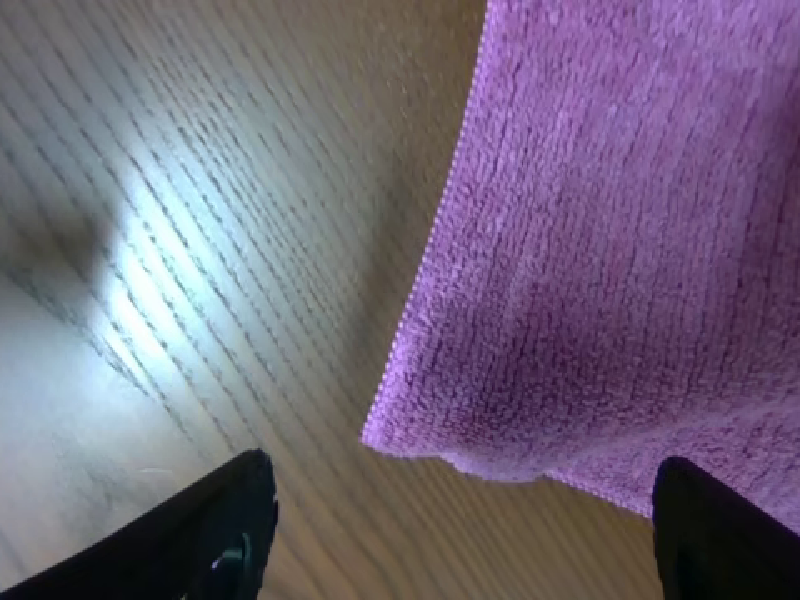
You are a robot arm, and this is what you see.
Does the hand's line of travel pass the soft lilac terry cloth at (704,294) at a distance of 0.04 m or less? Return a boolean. False
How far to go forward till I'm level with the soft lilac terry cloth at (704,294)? 0.074 m.
